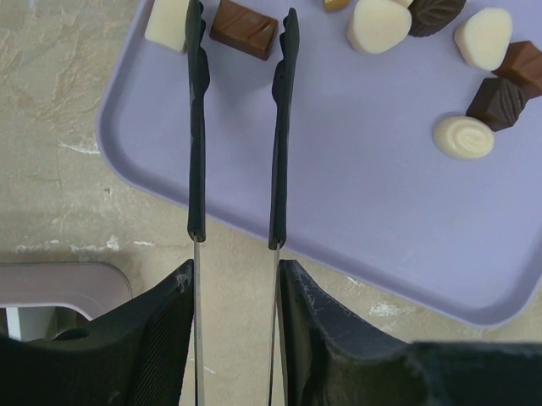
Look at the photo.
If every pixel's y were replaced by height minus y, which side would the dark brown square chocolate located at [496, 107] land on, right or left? right
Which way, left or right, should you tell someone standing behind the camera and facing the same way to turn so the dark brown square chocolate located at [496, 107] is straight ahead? right
